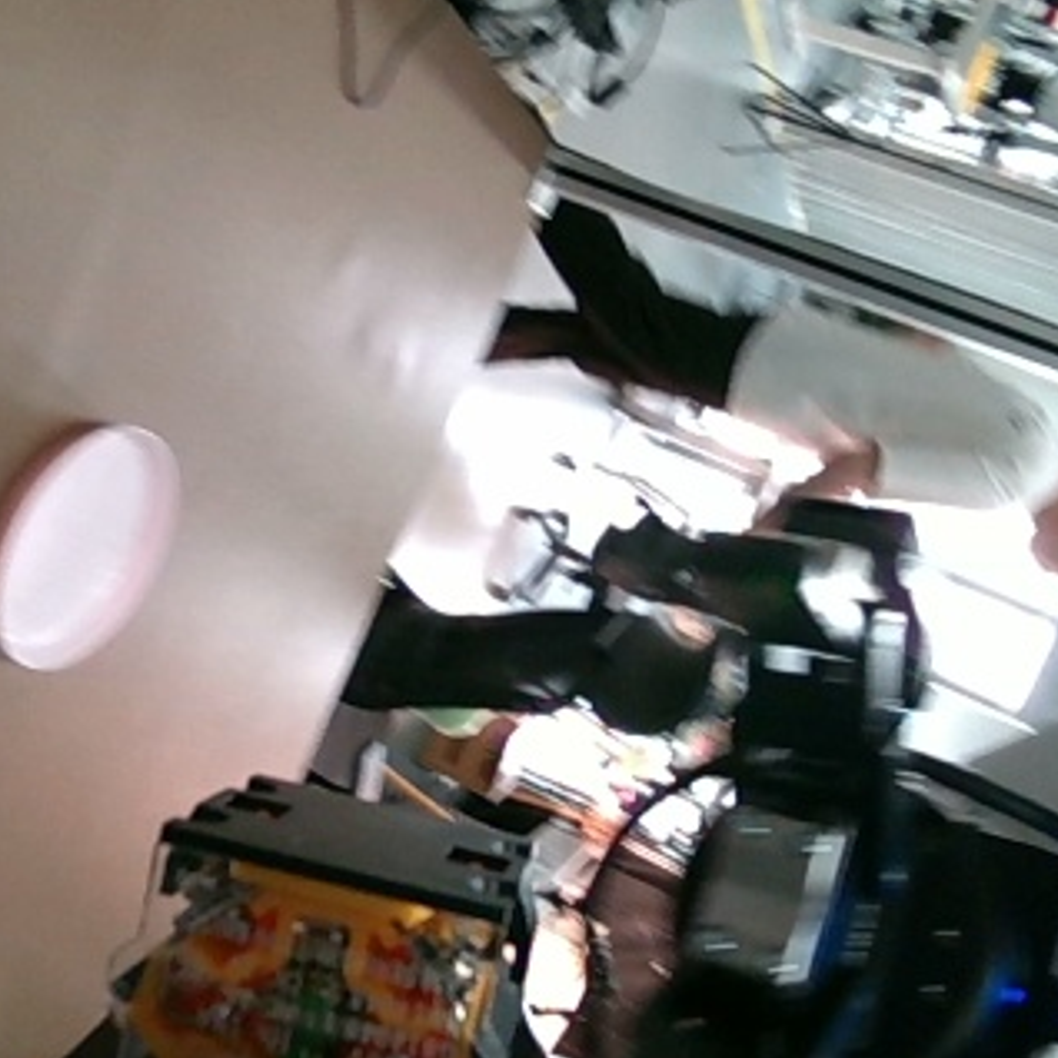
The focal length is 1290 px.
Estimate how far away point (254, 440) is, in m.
1.117
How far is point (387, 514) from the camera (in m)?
1.497
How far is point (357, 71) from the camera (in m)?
1.001
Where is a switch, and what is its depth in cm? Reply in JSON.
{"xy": [311, 1006], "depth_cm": 11.1}
